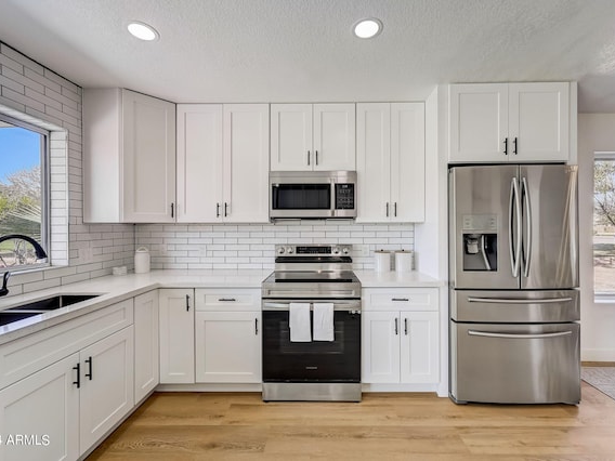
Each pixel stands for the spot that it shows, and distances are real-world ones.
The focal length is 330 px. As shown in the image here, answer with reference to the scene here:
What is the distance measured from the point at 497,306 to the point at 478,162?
1.09m

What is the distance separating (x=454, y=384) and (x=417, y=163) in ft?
5.84

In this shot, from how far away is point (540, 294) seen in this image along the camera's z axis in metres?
2.32

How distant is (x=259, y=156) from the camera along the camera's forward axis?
293 centimetres

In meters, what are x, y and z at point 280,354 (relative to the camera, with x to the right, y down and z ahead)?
(-0.20, 0.94, 2.49)

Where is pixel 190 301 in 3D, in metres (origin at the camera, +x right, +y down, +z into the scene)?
(-0.90, 0.55, 2.57)

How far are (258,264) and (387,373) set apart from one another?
5.01 ft

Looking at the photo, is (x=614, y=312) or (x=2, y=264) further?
(x=614, y=312)

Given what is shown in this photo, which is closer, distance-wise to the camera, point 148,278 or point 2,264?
point 2,264

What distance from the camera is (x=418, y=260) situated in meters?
3.05

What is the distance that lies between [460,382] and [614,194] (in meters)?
2.57

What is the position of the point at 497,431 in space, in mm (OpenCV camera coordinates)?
(1236, 1305, 2096)

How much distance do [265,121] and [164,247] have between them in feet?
5.19

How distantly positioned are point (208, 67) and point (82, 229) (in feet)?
5.27

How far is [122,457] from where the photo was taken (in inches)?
76.1

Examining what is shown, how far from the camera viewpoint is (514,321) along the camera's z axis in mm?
2323

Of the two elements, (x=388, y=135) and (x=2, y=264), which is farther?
(x=388, y=135)

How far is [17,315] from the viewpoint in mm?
1811

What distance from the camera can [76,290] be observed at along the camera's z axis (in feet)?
7.37

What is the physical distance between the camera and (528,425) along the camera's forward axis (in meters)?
2.14

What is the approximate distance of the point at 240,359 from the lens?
2564mm
